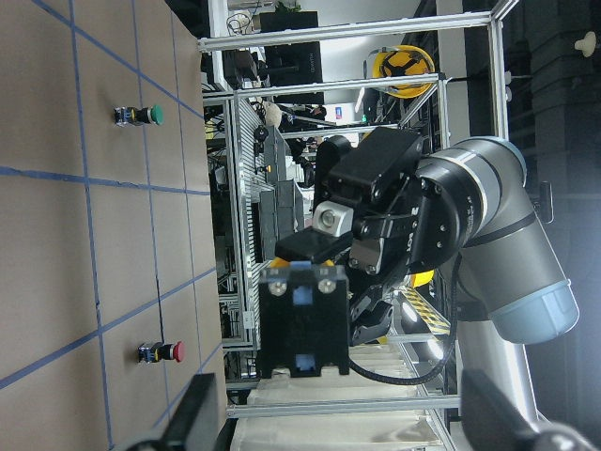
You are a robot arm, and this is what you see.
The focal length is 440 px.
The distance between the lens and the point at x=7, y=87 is 51.7 cm.
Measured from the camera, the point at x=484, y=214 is 34.5 cm away.
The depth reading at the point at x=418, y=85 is 204.4 cm.
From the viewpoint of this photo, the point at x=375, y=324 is 30.1 cm away.
